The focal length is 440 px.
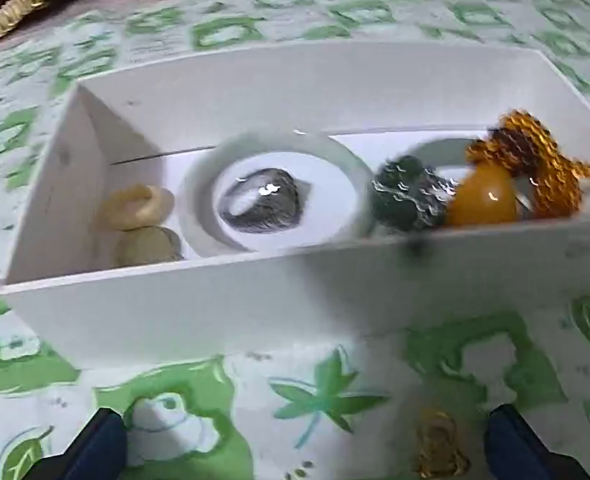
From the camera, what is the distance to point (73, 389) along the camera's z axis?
4.53 inches

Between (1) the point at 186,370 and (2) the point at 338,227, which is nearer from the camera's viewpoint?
(1) the point at 186,370

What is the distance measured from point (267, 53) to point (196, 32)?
0.472ft

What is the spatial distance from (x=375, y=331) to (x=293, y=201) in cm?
5.4

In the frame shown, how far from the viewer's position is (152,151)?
17.4 centimetres

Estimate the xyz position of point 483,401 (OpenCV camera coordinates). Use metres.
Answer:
(0.053, 0.044, 0.109)

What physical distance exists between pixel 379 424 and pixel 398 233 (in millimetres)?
65

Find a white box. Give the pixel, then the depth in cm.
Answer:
[234,302], 10.1 cm

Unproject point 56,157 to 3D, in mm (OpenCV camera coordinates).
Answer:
(-75, -28, 123)

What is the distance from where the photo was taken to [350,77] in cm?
15.9

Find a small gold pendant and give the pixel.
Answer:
[438,449]

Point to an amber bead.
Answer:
(481, 203)

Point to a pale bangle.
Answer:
(205, 187)

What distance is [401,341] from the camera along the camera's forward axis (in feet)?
0.403

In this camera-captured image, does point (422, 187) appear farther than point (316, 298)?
Yes

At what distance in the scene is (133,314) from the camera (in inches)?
3.92

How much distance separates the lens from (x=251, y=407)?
4.41 inches

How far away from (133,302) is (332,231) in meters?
0.073

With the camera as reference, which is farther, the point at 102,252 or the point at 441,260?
the point at 102,252

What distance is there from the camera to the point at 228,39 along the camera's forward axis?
25.1cm

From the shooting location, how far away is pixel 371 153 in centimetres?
17.2
